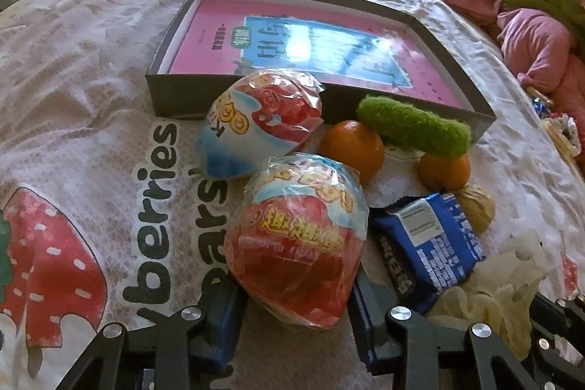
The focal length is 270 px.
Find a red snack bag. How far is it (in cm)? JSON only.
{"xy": [298, 236], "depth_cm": 8.7}
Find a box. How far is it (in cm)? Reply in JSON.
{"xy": [318, 45], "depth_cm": 25.3}
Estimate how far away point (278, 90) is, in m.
0.12
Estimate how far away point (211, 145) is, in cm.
12.6
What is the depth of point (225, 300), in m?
0.09
